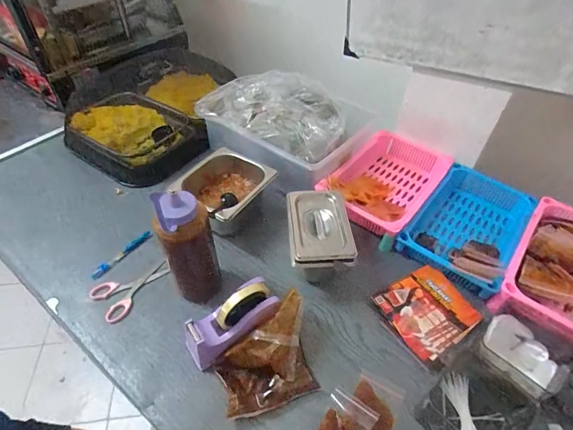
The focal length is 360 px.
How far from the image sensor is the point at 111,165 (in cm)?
91.8

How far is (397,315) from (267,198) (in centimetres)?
35.0

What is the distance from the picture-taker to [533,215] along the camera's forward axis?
2.474ft

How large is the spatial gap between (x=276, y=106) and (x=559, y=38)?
54.2cm

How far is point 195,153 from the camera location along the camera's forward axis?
970 millimetres

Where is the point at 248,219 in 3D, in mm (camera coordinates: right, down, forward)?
(-80, 10, 777)

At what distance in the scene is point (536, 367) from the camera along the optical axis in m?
0.577

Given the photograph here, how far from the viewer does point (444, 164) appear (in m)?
0.871

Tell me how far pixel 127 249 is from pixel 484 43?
2.624ft

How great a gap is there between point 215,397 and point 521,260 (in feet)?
1.942

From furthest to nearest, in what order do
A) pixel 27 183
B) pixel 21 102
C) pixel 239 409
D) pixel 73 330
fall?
1. pixel 21 102
2. pixel 27 183
3. pixel 73 330
4. pixel 239 409

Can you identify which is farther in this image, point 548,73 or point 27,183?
point 27,183

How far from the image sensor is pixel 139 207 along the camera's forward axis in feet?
2.777

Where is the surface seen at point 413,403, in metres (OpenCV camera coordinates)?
(0.193, 0.285, 0.551)

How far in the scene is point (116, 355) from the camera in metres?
0.604

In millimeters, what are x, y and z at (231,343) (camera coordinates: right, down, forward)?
(-86, 201, 573)

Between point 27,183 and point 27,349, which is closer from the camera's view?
point 27,183

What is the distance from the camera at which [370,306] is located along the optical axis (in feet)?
2.162

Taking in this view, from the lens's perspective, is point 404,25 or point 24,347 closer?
point 404,25

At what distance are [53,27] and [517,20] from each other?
110.7 cm

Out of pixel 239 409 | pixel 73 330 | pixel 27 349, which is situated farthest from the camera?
pixel 27 349

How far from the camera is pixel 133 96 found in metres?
1.026

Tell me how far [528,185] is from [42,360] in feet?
5.687
